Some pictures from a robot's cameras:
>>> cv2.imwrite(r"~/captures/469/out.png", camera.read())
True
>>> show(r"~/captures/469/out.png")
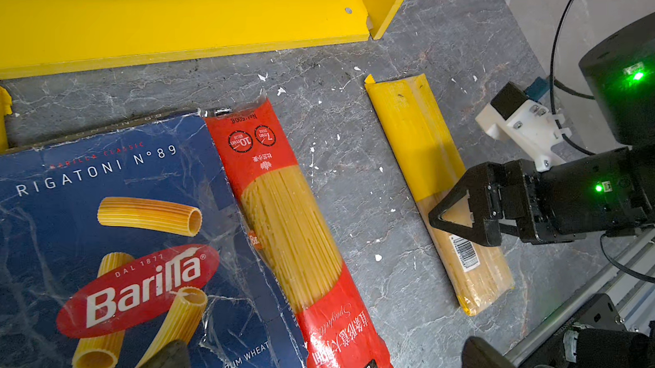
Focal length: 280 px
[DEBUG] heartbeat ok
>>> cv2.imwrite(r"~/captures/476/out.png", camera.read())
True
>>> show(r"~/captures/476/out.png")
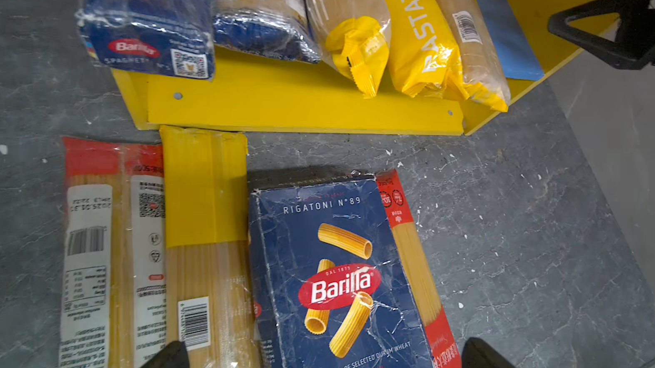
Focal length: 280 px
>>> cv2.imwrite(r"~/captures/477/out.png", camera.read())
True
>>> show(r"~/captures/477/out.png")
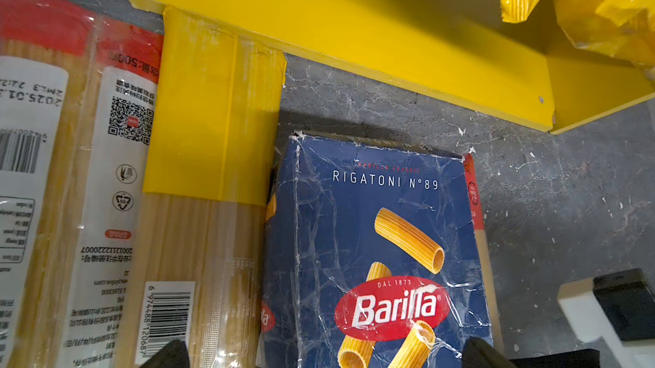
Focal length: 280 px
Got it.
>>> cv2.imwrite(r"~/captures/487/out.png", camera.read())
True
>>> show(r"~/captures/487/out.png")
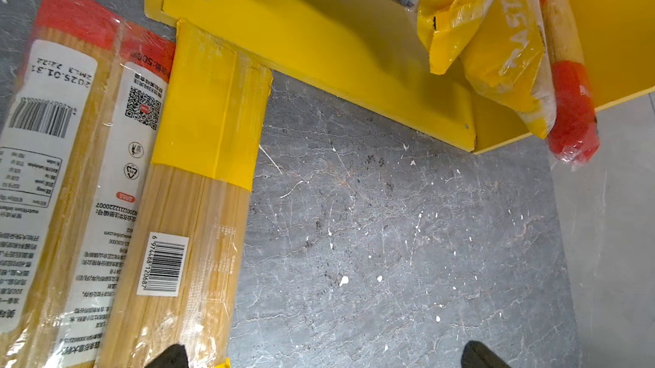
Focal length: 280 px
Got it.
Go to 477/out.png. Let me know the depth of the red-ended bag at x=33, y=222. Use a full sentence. Measured from the camera, the red-ended bag at x=33, y=222 is 139 mm away.
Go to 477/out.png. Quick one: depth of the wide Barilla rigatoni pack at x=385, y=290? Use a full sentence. The depth at the wide Barilla rigatoni pack at x=385, y=290 is 177 mm.
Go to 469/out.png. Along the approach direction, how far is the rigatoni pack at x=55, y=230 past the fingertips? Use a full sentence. The forward offset of the rigatoni pack at x=55, y=230 from the gripper's fingertips along the gripper's pointing direction is 81 mm.
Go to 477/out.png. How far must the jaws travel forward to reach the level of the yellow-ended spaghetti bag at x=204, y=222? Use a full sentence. The forward offset of the yellow-ended spaghetti bag at x=204, y=222 from the gripper's fingertips along the gripper's pointing direction is 88 mm.
